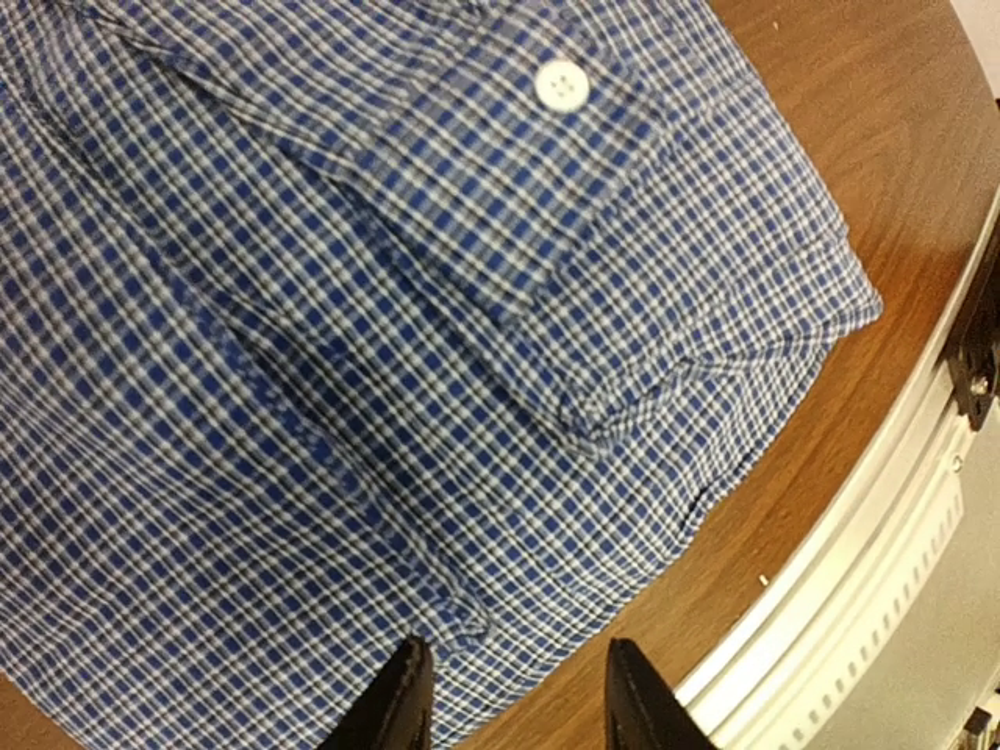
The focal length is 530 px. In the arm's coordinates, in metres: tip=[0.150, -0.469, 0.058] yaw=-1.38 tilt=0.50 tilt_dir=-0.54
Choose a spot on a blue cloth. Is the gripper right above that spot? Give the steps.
Blue cloth: pixel (386, 347)
Spot straight below the gripper: (465, 582)
Error right in the picture ≈ -0.018 m
Error up in the picture ≈ 0.060 m
Picture right, in the arm's axes = (cos(yaw), sin(yaw)) = (cos(-1.38), sin(-1.38)) = (0.190, -0.982)
Picture up, in the arm's axes = (-sin(yaw), cos(yaw)) = (0.982, 0.190)
Move = error right × picture right + error up × picture up = -0.018 × (0.190, -0.982) + 0.060 × (0.982, 0.190) = (0.056, 0.029) m
New position = tip + move = (0.150, -0.469) + (0.056, 0.029) = (0.206, -0.440) m
Distance to move = √(0.056² + 0.029²) = 0.063 m
Lined up (within 0.02 m)? 0.063 ≥ 0.02, so no
